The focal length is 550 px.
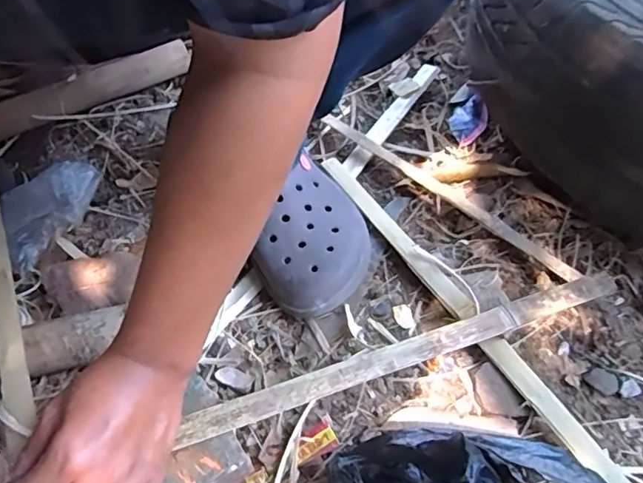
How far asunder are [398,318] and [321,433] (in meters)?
0.13

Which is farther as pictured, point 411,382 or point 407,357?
point 411,382

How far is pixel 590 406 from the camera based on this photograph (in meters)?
0.47

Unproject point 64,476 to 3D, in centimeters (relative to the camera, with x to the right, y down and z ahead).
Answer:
(-14.9, 13.6, 30.4)

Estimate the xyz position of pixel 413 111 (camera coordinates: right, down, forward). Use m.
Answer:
(0.105, -0.148, 0.644)

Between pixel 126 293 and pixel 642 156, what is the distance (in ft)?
1.48

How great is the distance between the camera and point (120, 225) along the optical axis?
572 millimetres

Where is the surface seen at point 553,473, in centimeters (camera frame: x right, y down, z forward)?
(16.5, 16.6, 38.9)

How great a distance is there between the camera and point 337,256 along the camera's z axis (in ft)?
1.61

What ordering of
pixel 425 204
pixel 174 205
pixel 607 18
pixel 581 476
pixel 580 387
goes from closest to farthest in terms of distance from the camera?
pixel 174 205, pixel 581 476, pixel 607 18, pixel 580 387, pixel 425 204

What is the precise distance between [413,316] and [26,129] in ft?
1.59

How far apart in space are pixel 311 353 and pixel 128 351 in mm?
192

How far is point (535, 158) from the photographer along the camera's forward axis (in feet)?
1.87

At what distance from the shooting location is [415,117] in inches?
25.21

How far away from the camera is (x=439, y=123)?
643mm

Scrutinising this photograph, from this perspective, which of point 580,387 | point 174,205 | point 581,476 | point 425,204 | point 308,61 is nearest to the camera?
point 308,61

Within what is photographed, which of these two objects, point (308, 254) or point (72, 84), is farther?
point (72, 84)

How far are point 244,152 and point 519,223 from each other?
1.200ft

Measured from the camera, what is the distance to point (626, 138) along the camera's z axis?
448 mm

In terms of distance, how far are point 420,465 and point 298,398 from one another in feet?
0.32

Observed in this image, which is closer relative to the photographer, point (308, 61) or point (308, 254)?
point (308, 61)

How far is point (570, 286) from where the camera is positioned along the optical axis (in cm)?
49.2

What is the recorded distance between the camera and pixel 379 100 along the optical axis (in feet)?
2.19
